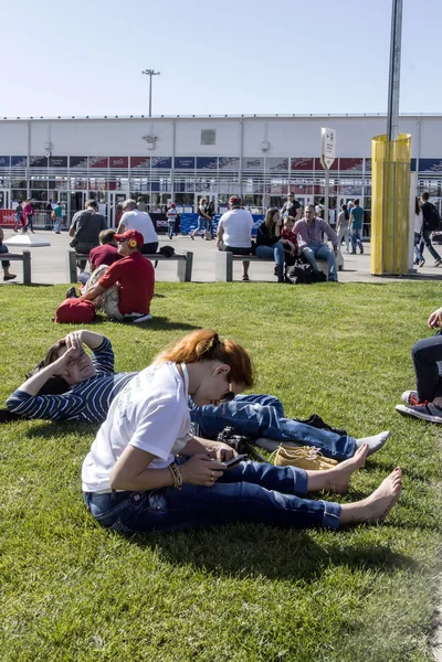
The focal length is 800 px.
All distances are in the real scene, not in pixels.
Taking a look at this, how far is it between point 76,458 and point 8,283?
10380mm

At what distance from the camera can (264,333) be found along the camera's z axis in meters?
9.30

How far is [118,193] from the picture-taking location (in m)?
50.5

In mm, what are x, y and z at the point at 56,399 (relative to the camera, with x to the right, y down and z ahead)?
(-1091, 459, 5336)

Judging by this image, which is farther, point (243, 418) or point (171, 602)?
point (243, 418)

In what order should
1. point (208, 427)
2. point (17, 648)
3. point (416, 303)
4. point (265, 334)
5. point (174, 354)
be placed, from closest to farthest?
point (17, 648)
point (174, 354)
point (208, 427)
point (265, 334)
point (416, 303)

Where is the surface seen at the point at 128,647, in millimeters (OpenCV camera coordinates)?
(-326, 1118, 2836)

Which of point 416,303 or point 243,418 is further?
point 416,303

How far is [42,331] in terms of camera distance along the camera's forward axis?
30.2ft

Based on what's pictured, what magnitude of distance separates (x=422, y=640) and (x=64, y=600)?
1.37m

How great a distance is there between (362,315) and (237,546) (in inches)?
298

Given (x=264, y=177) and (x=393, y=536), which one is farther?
(x=264, y=177)

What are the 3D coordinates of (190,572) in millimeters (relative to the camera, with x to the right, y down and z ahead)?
(-128, 1019, 3389)

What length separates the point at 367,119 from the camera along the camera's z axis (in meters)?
43.8

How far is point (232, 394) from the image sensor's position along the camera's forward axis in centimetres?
363

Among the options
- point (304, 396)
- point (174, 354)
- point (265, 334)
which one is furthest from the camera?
point (265, 334)

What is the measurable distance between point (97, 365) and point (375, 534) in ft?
8.28

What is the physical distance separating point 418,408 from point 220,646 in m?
3.34

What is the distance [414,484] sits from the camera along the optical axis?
4.46 metres

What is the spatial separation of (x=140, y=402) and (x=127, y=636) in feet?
3.02

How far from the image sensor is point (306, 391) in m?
6.53

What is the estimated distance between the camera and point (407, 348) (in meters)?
8.51

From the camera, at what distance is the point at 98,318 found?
33.2 ft
